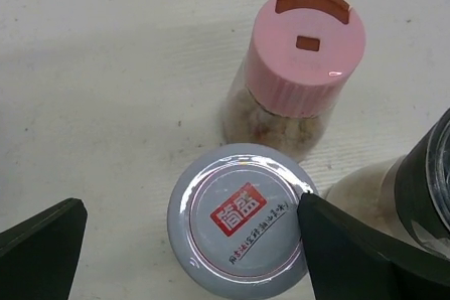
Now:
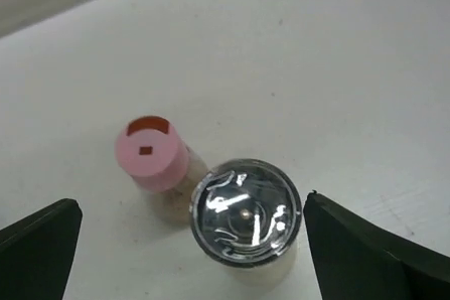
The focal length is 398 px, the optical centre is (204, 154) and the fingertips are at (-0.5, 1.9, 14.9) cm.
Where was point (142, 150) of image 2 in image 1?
[300, 41]
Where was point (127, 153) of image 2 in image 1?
[272, 36]
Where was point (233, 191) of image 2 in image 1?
out of view
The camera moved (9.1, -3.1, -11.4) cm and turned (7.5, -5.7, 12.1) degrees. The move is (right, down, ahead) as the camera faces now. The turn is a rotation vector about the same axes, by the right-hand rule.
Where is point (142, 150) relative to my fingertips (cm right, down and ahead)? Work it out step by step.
Same point in image 1: (300, 41)
Lens distortion: small
Without the rotation = (300, 41) rotated by (-7.5, 5.7, -12.1) degrees = (318, 72)
Shift in x = 318 − 142 = 176 px
Pixels from centre = 318 − 204 = 114 px
Depth = (focal length × move right − pixels from centre × move ahead) / shift = (398 × 9.1 − 114 × (-11.4)) / 176 = (3621.8 − (-1299.6)) / 176 = 4921.4 / 176 = 28.0 cm
Right of the camera = (x − centre x) × depth / focal length = (142 − 204) × 28.0 / 398 = -4.4 cm
Down from the camera = (y − centre y) × depth / focal length = (150 − 154) × 28.0 / 398 = -0.3 cm
From the fingertips = (right, down, depth) − fingertips = (-4.4, -0.3, 28.0) − (-0.5, 1.9, 14.9) = (-3.9, -2.2, 13.1) cm
Between the fingers? no
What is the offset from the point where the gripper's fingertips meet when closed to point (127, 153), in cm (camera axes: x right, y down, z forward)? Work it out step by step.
Same point in image 1: (272, 36)
Lens distortion: small
Without the rotation = (272, 36) rotated by (-7.5, 5.7, -12.1) degrees = (290, 73)
Shift in x = 290 − 127 = 163 px
Pixels from centre = 290 − 204 = 86 px
Depth = (focal length × move right − pixels from centre × move ahead) / shift = (398 × 9.1 − 86 × (-11.4)) / 163 = (3621.8 − (-980.4)) / 163 = 4602.2 / 163 = 28.2 cm
Right of the camera = (x − centre x) × depth / focal length = (127 − 204) × 28.2 / 398 = -5.5 cm
Down from the camera = (y − centre y) × depth / focal length = (153 − 154) × 28.2 / 398 = -0.1 cm
From the fingertips = (right, down, depth) − fingertips = (-5.5, -0.1, 28.2) − (-0.5, 1.9, 14.9) = (-5.0, -2.0, 13.3) cm
Between the fingers? no
